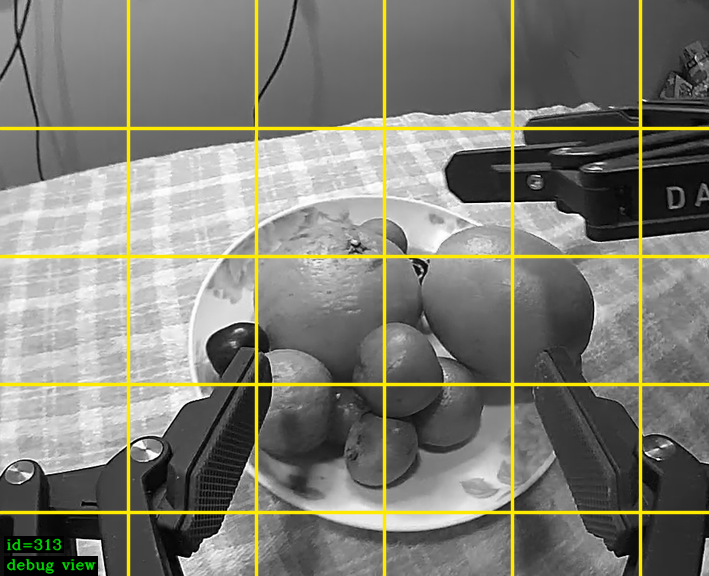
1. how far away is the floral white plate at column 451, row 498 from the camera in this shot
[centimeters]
16.3 cm
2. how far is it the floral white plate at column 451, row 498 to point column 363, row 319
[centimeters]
7.7 cm
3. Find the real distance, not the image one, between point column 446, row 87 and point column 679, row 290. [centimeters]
39.2 cm
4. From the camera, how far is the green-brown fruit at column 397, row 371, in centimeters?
15.9 cm
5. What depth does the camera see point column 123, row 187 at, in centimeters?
29.4 cm
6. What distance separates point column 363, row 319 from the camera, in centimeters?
18.1 cm
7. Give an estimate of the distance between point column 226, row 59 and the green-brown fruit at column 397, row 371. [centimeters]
39.9 cm
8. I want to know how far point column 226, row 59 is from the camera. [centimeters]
42.6 cm
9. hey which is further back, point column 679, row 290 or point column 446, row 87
point column 446, row 87
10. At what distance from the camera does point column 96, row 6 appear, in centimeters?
33.1 cm
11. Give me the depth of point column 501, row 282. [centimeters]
17.2 cm
